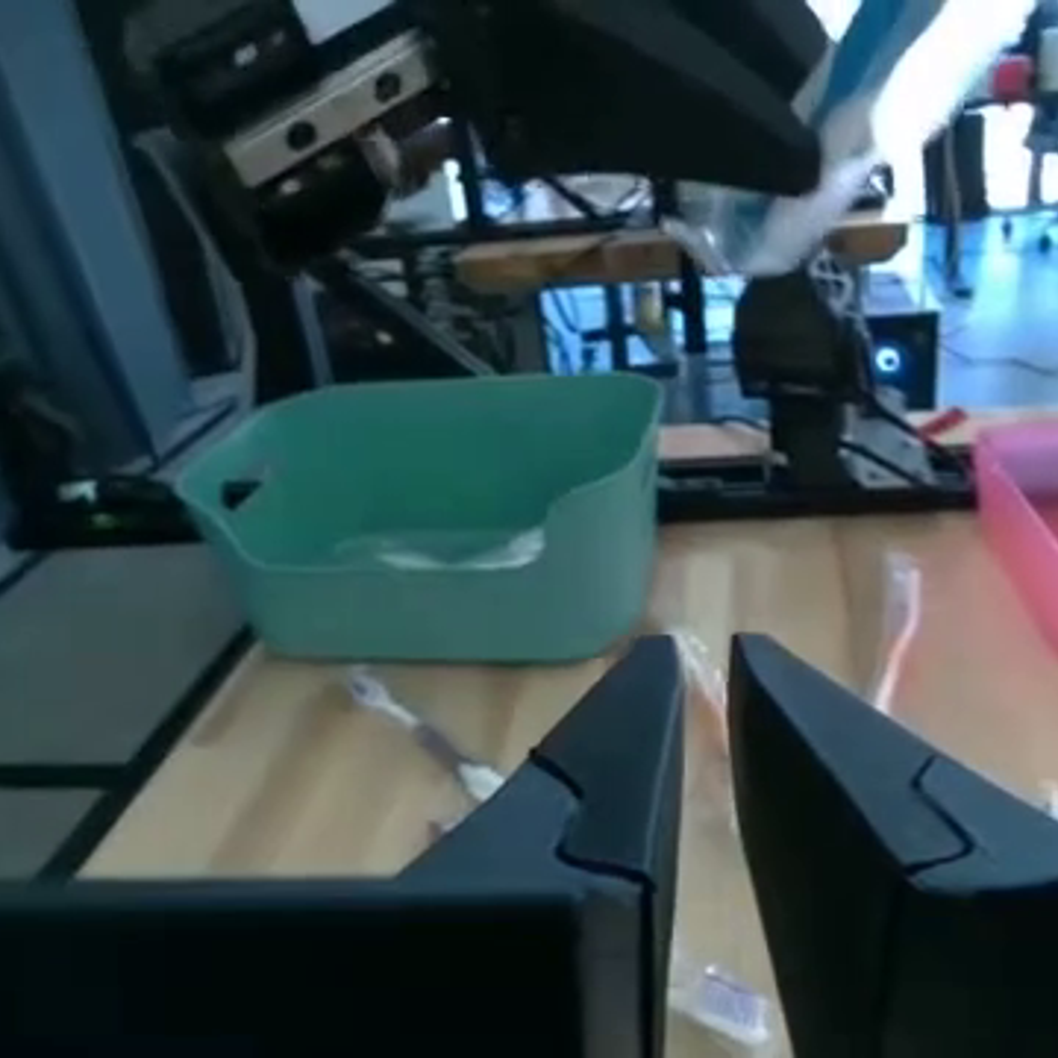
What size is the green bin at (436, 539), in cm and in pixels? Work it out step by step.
Real size ≈ 25.5 cm
Edges: (195, 518), (653, 518)
Size in pixels = 653 - 195 = 458 px
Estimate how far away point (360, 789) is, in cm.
47.7
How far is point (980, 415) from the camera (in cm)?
80.7
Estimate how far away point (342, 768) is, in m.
0.492
